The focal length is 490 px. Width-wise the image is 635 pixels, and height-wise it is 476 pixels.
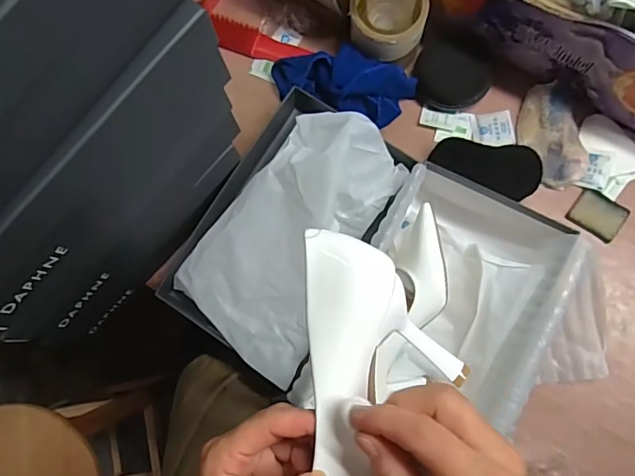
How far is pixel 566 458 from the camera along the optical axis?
53.6 cm

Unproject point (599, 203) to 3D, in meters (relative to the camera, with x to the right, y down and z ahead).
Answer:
(0.337, -0.039, 0.585)

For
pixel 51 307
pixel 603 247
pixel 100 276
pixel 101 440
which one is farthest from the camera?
pixel 101 440

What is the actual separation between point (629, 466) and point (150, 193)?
0.596 meters

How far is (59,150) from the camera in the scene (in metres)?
0.342

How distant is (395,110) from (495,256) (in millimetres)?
220

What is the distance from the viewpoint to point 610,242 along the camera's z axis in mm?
577

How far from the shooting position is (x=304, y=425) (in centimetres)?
27.0

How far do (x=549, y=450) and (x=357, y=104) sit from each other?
0.462 metres

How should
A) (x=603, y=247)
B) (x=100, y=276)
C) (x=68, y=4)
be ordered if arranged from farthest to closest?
1. (x=603, y=247)
2. (x=100, y=276)
3. (x=68, y=4)

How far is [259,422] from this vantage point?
0.890 feet

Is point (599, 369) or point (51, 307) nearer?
point (51, 307)

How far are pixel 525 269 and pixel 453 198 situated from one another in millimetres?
115

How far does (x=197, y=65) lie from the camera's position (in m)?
0.390

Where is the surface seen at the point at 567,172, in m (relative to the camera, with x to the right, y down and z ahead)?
(0.298, -0.077, 0.586)

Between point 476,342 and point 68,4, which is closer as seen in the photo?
point 68,4

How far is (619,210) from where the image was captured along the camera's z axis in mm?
578

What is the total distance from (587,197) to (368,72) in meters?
0.302

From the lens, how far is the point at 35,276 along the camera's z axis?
15.86 inches

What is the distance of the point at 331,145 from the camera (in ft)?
1.626

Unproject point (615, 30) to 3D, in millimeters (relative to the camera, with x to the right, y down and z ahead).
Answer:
(285, -196, 479)

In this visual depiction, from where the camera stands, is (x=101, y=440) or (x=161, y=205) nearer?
(x=161, y=205)

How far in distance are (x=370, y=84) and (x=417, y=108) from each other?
77 mm
